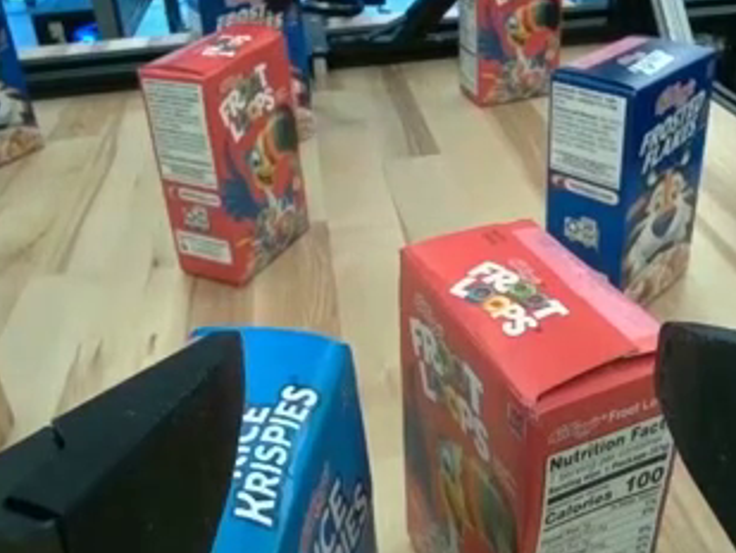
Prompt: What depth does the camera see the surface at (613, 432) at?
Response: 0.177m

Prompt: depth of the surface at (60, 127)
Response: 0.676m

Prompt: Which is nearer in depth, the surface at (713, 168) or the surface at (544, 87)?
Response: the surface at (713, 168)

